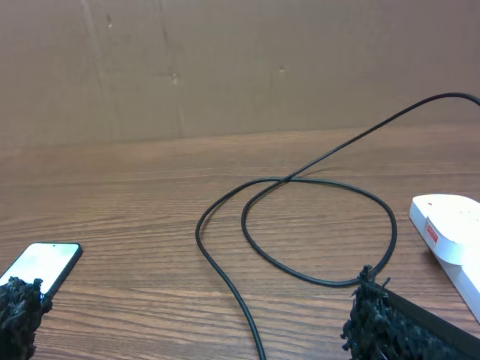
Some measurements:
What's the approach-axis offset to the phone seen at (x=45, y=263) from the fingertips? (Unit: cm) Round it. 22 cm.
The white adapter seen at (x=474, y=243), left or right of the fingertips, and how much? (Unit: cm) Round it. 22 cm right.
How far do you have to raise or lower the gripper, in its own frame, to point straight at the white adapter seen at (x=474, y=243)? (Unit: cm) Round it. 8 cm down.
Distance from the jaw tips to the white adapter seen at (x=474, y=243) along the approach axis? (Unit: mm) 143 mm.
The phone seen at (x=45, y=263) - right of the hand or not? No.
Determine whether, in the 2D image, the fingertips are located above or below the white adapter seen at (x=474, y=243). Below.
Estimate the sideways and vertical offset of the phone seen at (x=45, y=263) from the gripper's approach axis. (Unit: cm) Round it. 18 cm left and 17 cm down.
